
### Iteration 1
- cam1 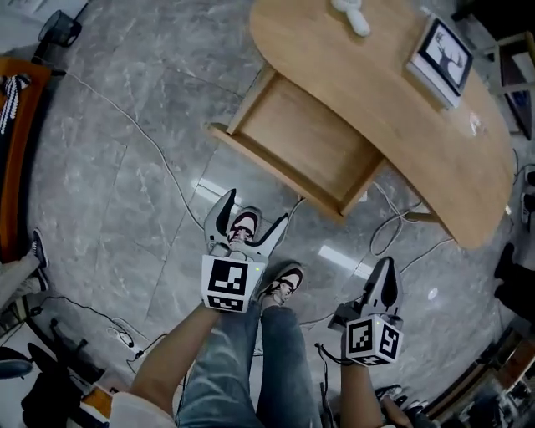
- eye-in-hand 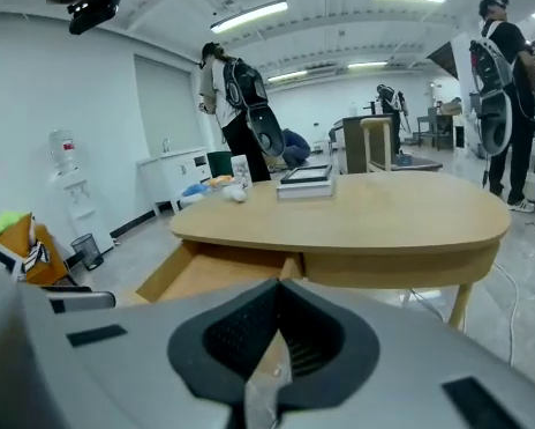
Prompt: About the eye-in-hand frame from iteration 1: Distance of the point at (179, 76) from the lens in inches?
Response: ~108.7 inches


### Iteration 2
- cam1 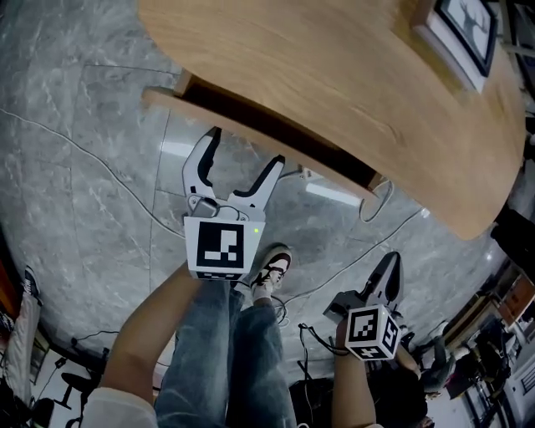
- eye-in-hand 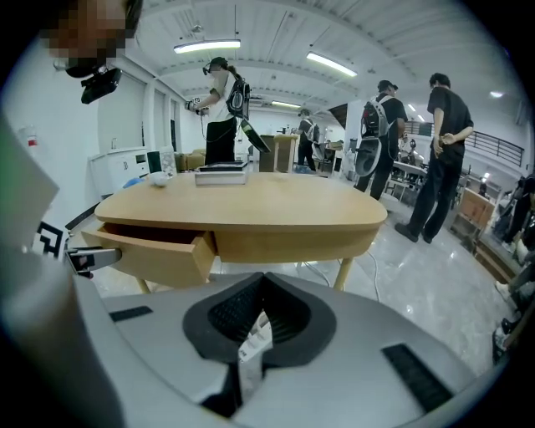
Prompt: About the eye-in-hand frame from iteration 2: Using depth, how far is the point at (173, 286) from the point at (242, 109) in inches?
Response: ~54.3 inches

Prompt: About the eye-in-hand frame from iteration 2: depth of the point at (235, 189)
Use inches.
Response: ~14.2 inches

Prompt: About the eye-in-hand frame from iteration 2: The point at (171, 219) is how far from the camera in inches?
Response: ~7.6 inches

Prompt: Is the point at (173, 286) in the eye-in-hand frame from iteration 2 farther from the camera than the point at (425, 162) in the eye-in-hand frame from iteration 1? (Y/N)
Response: N

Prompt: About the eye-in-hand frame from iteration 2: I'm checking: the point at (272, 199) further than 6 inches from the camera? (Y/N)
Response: Y

